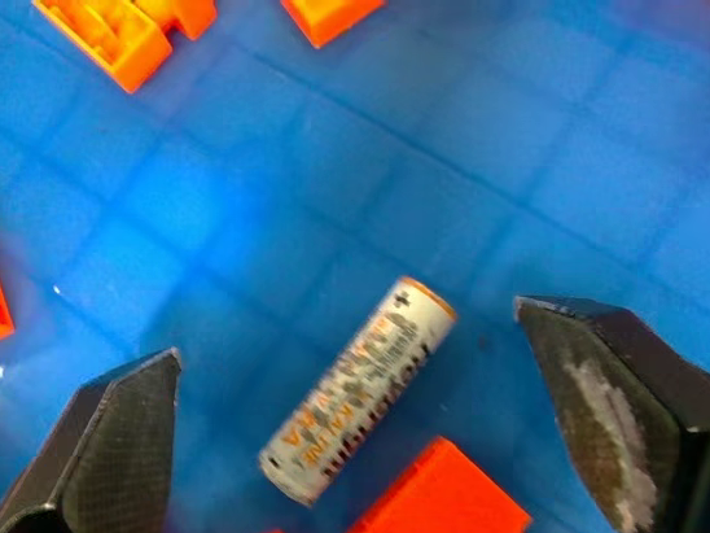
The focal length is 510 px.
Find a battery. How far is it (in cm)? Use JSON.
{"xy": [355, 389], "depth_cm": 10.3}
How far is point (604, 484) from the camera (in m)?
0.08
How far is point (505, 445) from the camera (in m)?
0.11
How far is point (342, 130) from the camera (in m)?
0.13
